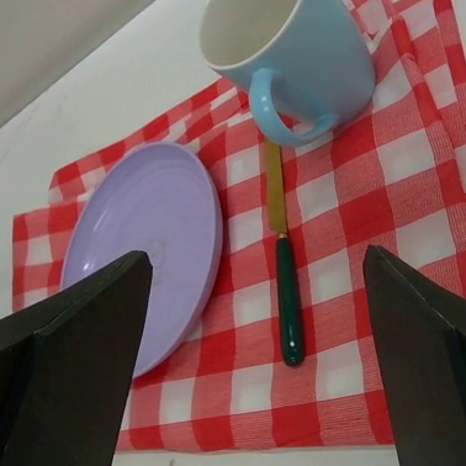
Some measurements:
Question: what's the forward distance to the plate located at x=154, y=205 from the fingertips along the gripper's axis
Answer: About 7.5 inches along the axis.

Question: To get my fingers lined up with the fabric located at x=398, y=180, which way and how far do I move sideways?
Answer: Best guess: 3.1 inches right.

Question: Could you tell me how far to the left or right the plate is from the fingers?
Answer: That's 3.9 inches left.

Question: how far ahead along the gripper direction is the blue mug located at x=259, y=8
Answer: Looks like 8.0 inches.

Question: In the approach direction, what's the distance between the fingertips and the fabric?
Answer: 4.3 inches more.

